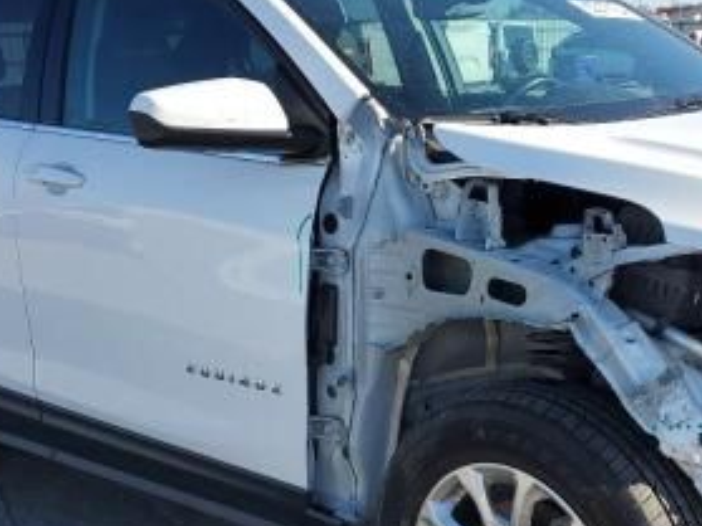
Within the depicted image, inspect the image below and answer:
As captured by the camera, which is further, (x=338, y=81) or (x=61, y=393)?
(x=61, y=393)

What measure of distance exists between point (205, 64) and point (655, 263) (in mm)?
1471

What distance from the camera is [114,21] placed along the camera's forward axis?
14.1 ft

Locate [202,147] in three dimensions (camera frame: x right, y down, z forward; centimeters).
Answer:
(-37, -29, 364)

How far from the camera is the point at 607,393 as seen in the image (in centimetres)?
320

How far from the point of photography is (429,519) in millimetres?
3326

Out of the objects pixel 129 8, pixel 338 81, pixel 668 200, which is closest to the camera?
pixel 668 200

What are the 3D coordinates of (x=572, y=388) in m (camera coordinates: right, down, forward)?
(0.50, 0.28, 3.18)

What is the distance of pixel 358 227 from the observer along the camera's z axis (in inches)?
137

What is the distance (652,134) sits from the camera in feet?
11.1

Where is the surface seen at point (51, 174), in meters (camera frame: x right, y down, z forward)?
(-0.86, -0.25, 4.27)

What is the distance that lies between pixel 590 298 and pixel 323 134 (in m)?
0.84

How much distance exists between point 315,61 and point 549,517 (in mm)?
1284

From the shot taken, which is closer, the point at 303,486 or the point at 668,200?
the point at 668,200

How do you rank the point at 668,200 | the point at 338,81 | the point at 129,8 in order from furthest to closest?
the point at 129,8
the point at 338,81
the point at 668,200

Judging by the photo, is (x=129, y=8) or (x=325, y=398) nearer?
(x=325, y=398)

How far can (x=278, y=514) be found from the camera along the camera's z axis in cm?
374

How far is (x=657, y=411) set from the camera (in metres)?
2.90

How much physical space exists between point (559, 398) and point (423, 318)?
0.43m

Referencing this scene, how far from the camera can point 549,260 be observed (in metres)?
3.22

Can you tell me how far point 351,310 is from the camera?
3502mm

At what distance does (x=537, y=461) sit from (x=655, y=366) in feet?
1.10

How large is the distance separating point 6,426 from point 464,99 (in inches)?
77.5
